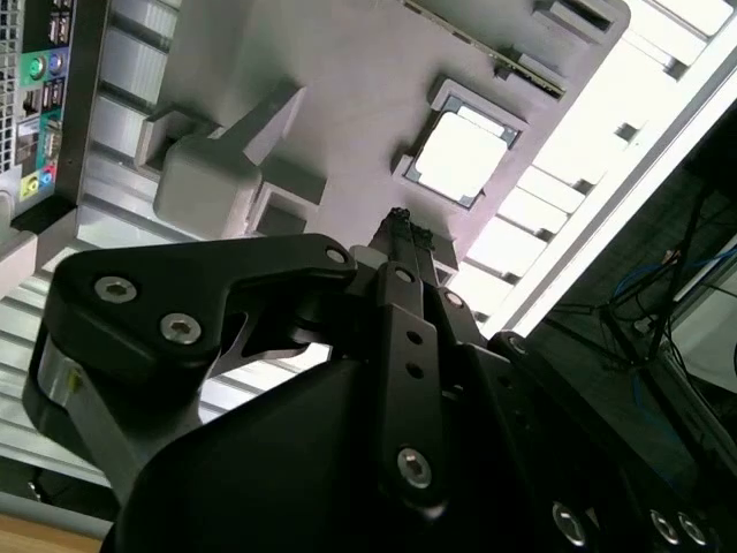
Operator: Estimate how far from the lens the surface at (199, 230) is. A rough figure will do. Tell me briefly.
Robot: Estimated at 157 mm.
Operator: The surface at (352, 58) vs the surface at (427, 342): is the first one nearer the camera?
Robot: no
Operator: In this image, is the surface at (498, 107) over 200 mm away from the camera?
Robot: yes
